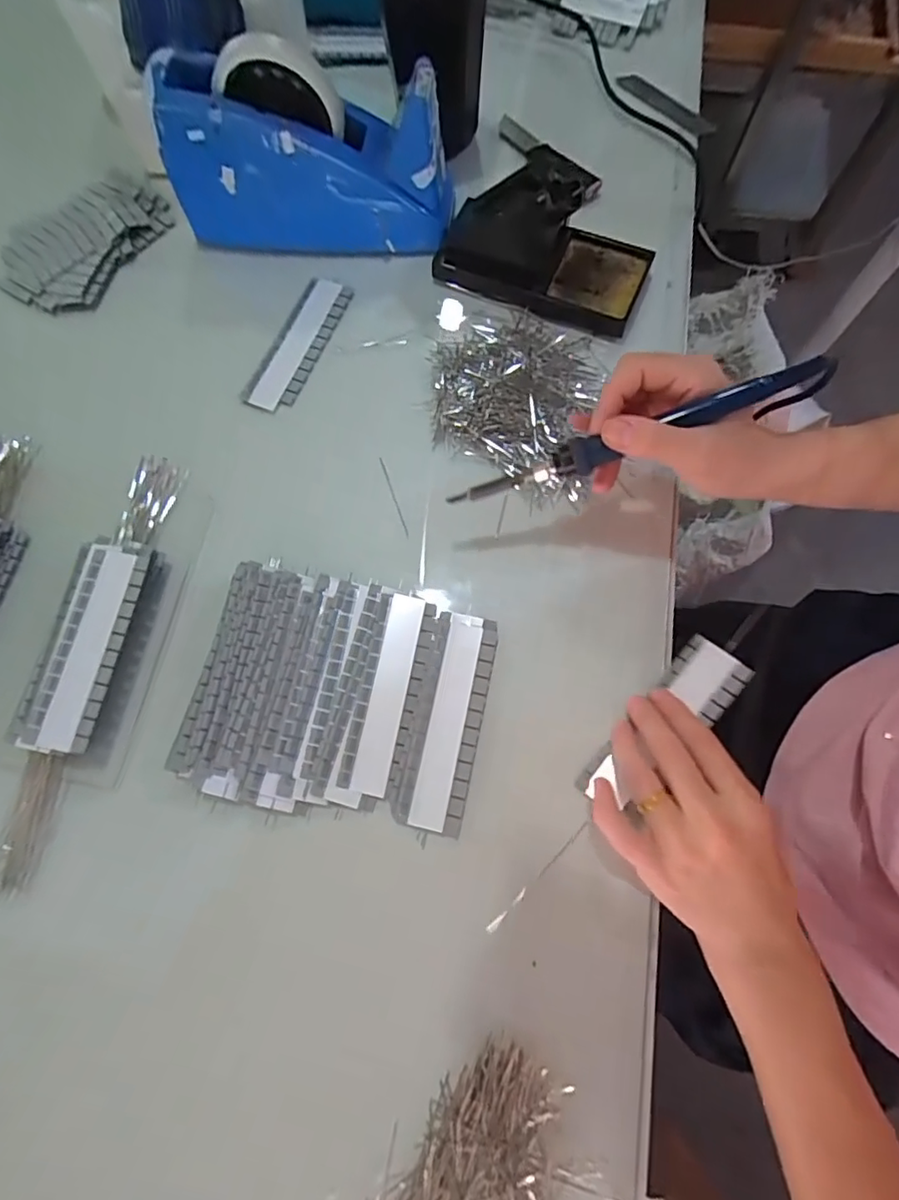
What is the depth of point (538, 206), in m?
0.383
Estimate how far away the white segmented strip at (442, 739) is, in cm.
35.6
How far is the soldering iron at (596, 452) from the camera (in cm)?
32.9
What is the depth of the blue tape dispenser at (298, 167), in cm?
42.6
